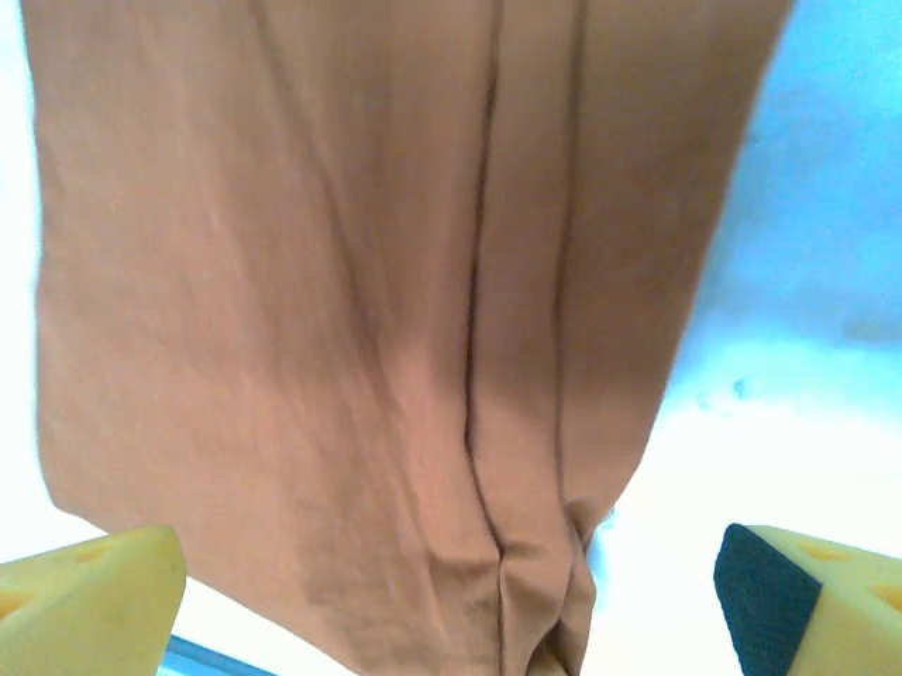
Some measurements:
the pants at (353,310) lateral side relative to the gripper	Left.
gripper approach offset of the pants	10.4 cm.
